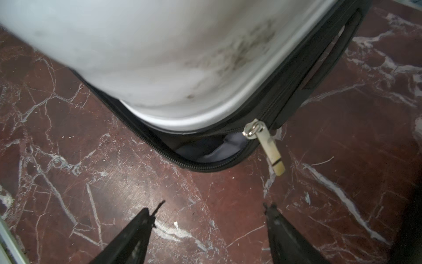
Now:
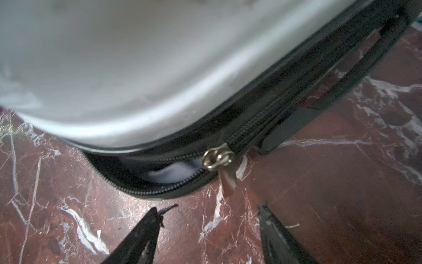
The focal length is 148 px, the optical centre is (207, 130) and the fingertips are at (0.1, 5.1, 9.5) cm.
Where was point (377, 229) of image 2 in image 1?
[385, 140]
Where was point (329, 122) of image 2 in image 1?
[333, 78]
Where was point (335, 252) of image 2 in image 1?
[362, 166]
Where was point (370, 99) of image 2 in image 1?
[355, 52]
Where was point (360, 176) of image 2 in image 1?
[364, 108]
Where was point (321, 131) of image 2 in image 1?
[328, 85]
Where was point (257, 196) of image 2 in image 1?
[298, 147]
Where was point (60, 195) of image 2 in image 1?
[125, 208]
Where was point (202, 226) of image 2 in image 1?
[263, 185]
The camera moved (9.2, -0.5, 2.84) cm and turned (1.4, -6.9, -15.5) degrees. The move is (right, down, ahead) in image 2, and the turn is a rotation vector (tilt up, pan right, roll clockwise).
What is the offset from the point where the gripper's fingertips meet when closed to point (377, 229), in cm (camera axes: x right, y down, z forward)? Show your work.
Match in image 1: (385, 140)
Lens distortion: small
With the camera's turn undone = (385, 140) rotated by (-1.4, 6.9, 15.5) degrees = (425, 204)
Shift in x = 425 - 377 = 48 px
Pixels from centre = 425 - 207 = 218 px
Depth = (focal length · move right - pixels from centre · move ahead) / shift = (148 · 9.2 - 218 · 2.84) / 48 = (1361.6 - 619.12) / 48 = 742.48 / 48 = 15.5 cm
Right of the camera ≈ 17.9 cm
Down from the camera ≈ 9.7 cm
Offset = (right, down, depth) - fingertips = (17.9, 9.7, 15.5) - (0.1, 5.1, 9.5) = (17.8, 4.6, 6.0) cm
Between the fingers? no
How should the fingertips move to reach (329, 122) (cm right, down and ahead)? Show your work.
Match in image 1: (333, 78)
Lens distortion: small
With the camera's turn undone = (333, 78) rotated by (-1.4, 6.9, 15.5) degrees = (377, 118)
Shift in x = 377 - 329 = 48 px
Pixels from centre = 377 - 207 = 170 px
Depth = (focal length · move right - pixels from centre · move ahead) / shift = (148 · 9.2 - 170 · 2.84) / 48 = (1361.6 - 482.8) / 48 = 878.8 / 48 = 18.3 cm
Right of the camera = (x - centre x) · depth / focal length = (329 - 207) · 18.3 / 148 = 15.1 cm
Down from the camera = (y - centre y) · depth / focal length = (122 - 130) · 18.3 / 148 = -1.0 cm
Offset = (right, down, depth) - fingertips = (15.1, -1.0, 18.3) - (0.1, 5.1, 9.5) = (15.0, -6.1, 8.8) cm
Between the fingers? no
